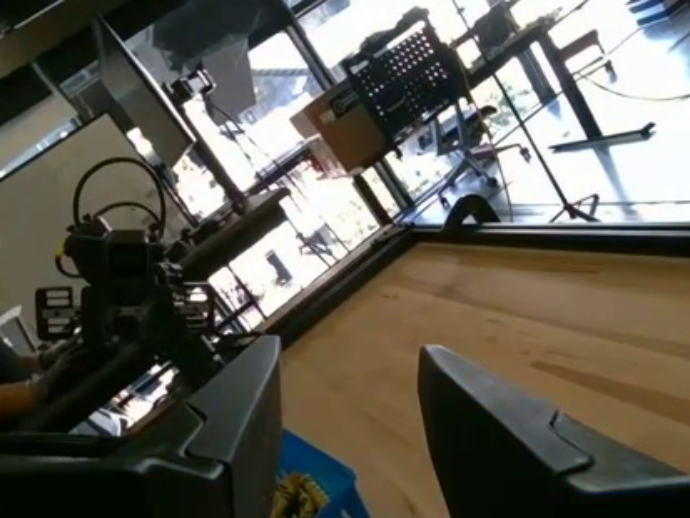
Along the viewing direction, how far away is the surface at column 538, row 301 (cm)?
~49.4 cm
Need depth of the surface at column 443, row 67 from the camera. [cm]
~246.4 cm
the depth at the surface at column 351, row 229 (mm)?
~3382 mm
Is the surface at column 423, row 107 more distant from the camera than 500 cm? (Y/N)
N
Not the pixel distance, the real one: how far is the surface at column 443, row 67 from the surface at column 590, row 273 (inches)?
~85.5 in
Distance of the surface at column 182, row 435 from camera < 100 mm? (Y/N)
Y
